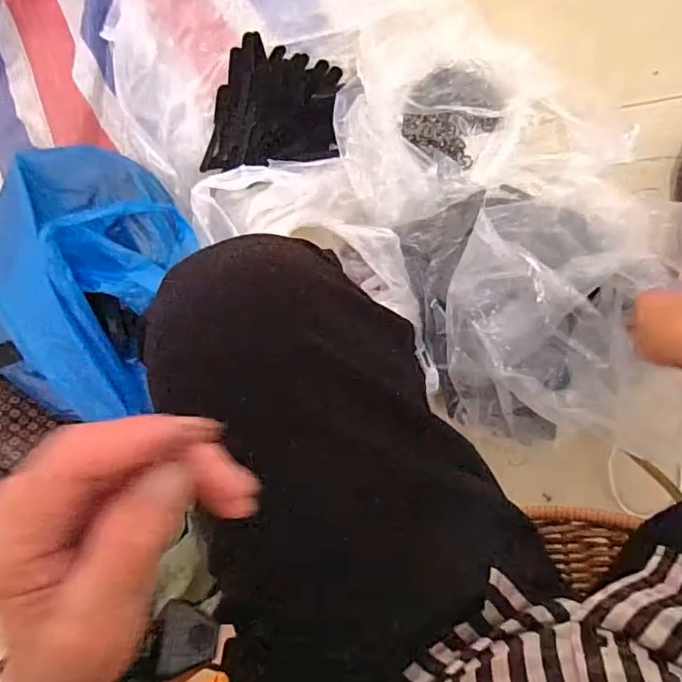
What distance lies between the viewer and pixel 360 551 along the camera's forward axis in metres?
0.365

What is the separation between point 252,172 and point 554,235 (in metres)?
0.371

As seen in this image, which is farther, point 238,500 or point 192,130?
point 192,130

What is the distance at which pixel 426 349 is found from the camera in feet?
2.113

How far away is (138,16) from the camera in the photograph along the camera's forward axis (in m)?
0.681

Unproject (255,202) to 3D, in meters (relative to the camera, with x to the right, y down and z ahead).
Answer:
(-0.103, -0.172, 0.647)

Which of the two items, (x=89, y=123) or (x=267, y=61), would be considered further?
(x=89, y=123)

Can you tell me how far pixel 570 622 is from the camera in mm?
307

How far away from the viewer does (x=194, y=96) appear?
0.707m

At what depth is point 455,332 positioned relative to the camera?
56.4cm

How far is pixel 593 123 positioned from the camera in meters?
0.658

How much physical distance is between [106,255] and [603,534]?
576 millimetres

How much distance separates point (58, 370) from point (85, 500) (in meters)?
0.594

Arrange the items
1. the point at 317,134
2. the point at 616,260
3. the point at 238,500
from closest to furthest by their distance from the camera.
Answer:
the point at 238,500 → the point at 616,260 → the point at 317,134

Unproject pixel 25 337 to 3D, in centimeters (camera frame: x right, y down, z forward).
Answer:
(-39.5, -0.8, 69.5)

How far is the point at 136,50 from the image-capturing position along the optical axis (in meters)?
0.684

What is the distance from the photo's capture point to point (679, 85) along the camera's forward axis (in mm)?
633

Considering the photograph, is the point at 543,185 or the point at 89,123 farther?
the point at 89,123

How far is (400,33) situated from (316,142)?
0.583 ft

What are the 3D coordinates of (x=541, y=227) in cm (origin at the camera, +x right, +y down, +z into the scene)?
(23.1, -13.2, 59.0)

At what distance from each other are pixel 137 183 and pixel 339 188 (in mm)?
241

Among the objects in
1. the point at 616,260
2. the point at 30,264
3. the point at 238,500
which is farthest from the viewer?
the point at 30,264

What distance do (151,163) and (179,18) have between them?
20.5 centimetres
